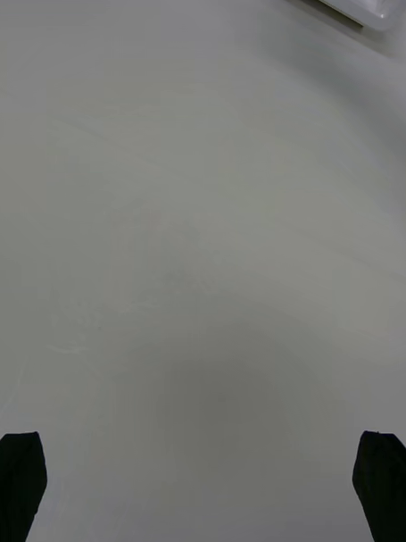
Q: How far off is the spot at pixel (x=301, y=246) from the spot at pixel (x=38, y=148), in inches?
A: about 11.6in
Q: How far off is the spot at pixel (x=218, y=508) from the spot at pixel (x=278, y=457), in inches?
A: about 2.6in
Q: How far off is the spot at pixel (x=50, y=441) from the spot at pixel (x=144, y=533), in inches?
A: about 3.7in
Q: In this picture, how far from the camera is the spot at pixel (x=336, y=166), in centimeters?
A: about 46.3cm
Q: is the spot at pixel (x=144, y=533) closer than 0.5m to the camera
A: yes
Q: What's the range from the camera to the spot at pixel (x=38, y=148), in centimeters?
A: about 34.7cm
